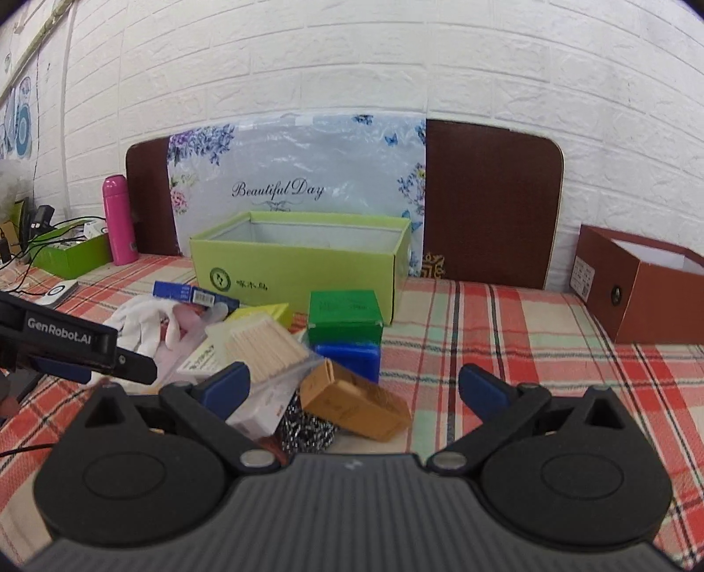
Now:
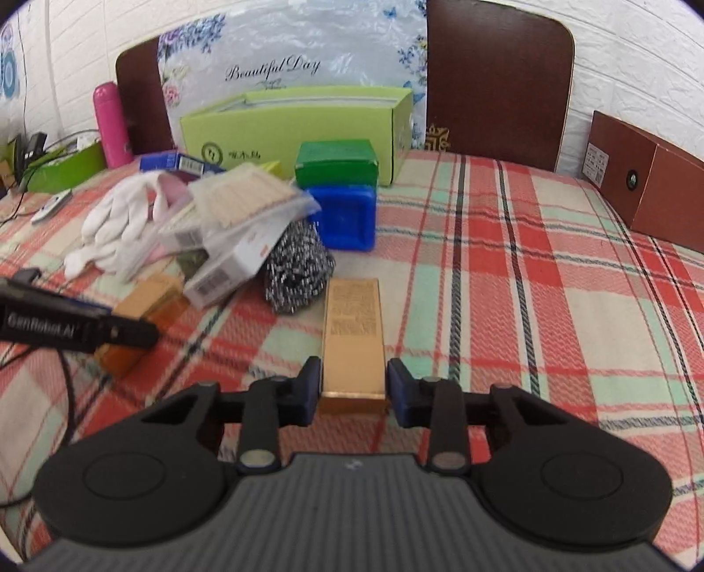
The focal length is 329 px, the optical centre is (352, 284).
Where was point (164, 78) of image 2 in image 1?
[172, 182]
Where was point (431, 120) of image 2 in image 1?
[427, 248]
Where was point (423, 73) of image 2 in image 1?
[421, 202]
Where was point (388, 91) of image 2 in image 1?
[388, 222]
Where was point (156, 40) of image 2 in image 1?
[167, 140]
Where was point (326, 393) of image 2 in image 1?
hidden
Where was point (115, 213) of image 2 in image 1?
[127, 329]
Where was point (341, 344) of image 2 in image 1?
hidden
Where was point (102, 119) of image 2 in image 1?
[110, 212]
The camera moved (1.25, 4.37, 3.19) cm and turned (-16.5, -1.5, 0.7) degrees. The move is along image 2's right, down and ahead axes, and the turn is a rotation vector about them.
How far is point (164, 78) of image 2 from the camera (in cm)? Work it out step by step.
Match in image 1: (172, 182)
Lens distortion: too large to triangulate
Depth by eye ≈ 45.6 cm
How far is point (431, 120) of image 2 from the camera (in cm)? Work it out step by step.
Match in image 1: (427, 248)
Lens distortion: too large to triangulate
Depth by eye ≈ 42.7 cm
